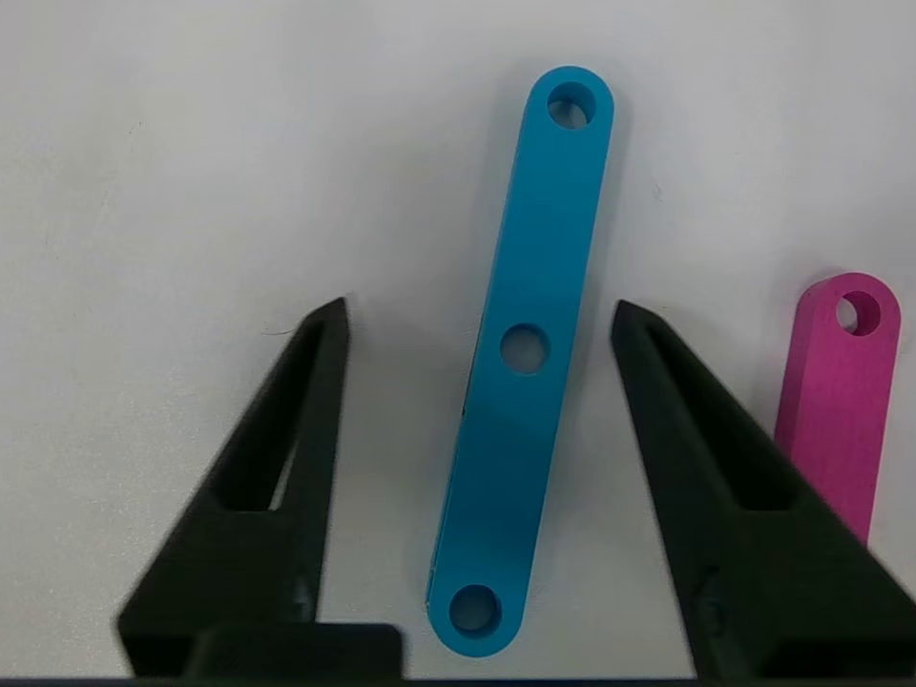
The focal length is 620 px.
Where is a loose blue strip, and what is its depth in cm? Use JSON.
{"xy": [525, 363], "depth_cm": 12.0}
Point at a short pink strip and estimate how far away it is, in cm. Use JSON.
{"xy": [835, 401], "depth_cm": 11.5}
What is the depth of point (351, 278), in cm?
12.1
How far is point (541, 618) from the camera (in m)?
0.117
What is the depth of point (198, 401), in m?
0.119
